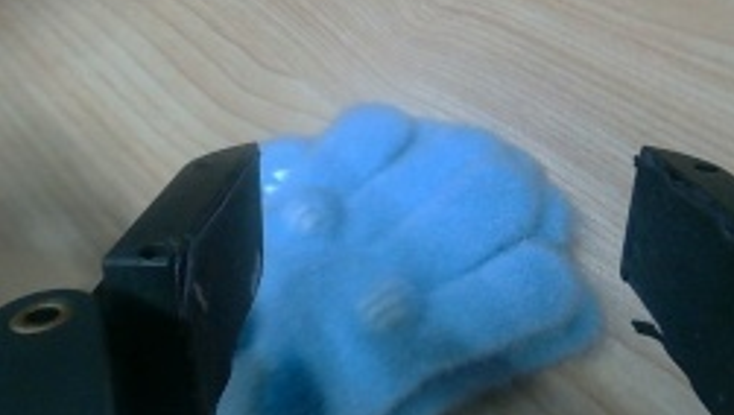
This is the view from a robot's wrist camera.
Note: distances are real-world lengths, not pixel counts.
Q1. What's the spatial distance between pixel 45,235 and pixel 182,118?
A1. 52 mm

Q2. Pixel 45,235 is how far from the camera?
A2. 188 mm

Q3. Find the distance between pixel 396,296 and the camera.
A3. 131 mm

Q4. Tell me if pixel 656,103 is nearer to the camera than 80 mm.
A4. no

